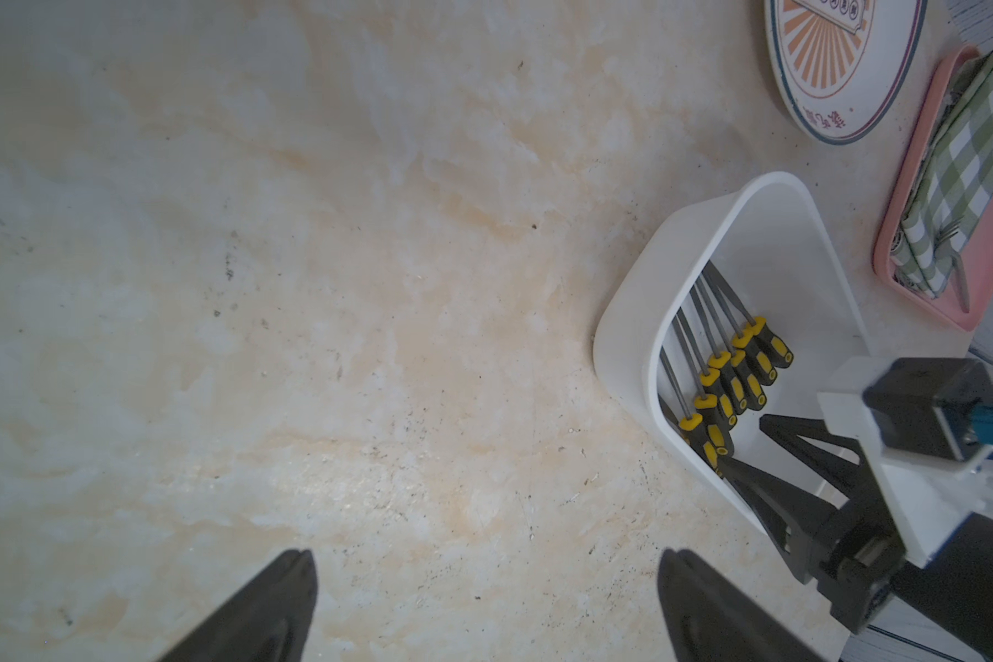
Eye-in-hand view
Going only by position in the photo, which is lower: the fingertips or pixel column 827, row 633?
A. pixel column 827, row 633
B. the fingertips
A
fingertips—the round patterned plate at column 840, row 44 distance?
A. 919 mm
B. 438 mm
B
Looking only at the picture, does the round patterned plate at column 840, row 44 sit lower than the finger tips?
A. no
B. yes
A
